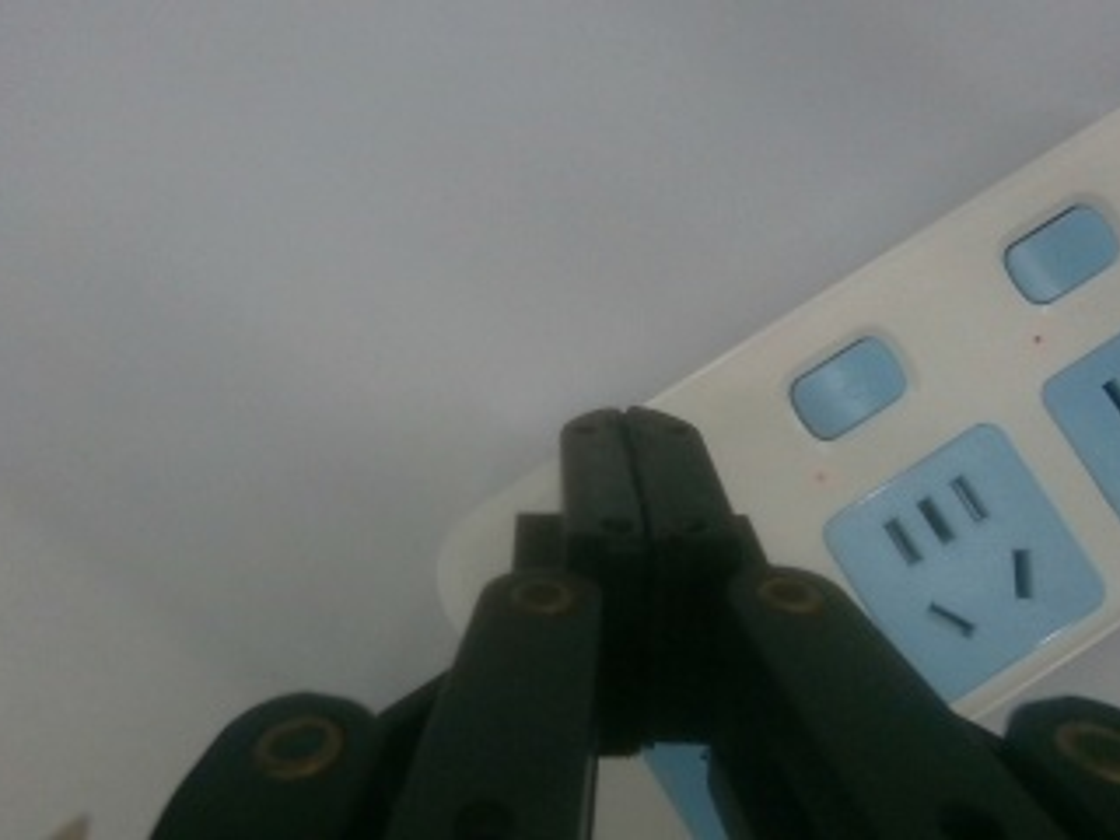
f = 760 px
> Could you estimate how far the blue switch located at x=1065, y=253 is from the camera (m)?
Approximately 0.125 metres.
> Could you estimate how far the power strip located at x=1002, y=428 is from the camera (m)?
Approximately 0.123 metres.
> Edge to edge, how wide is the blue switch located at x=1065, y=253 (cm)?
1.2 centimetres wide.
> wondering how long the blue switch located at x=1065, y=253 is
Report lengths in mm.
I'd put the blue switch located at x=1065, y=253 at 18 millimetres.
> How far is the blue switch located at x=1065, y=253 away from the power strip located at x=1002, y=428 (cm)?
~3.1 centimetres
